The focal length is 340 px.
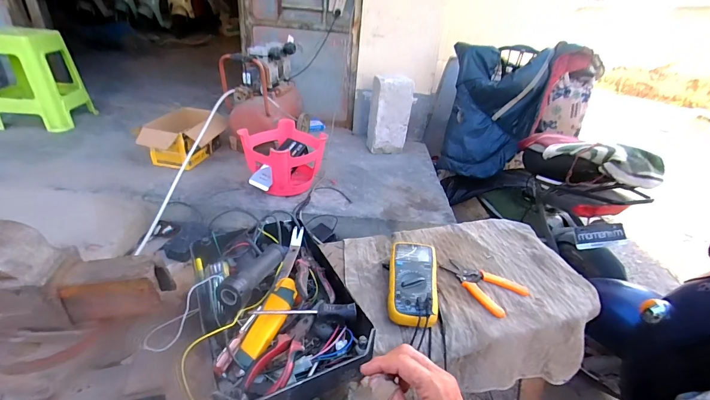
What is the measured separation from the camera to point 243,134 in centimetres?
146.1

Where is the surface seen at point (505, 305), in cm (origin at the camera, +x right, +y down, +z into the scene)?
(26.6, 18.6, 59.8)

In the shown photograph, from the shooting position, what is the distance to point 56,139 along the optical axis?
176.9cm

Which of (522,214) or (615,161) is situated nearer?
(615,161)

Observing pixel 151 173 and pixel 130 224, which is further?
pixel 151 173

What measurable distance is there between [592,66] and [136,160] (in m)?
2.278

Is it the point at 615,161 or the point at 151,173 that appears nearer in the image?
the point at 615,161

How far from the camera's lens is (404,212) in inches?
58.09

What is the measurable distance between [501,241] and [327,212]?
810 millimetres

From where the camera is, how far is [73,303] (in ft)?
1.554

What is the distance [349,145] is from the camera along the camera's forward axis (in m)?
1.987

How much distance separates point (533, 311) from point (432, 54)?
5.834ft

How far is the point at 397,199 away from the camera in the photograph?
156.8 centimetres

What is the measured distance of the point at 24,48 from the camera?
1.691 metres

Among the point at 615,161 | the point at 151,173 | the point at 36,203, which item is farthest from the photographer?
the point at 151,173

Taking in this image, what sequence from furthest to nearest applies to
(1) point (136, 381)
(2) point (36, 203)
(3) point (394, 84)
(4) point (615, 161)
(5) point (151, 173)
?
1. (3) point (394, 84)
2. (5) point (151, 173)
3. (2) point (36, 203)
4. (4) point (615, 161)
5. (1) point (136, 381)

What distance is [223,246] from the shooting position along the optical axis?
2.120 ft

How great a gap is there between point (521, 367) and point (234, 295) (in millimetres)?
526

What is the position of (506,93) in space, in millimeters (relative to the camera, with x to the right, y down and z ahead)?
(759, -531, 1692)

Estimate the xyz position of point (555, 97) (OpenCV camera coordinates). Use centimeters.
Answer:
(101.4, -51.6, 170.9)

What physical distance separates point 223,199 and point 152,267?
1010mm

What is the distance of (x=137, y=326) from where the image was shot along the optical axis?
0.545 metres

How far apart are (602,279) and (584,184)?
1.173ft
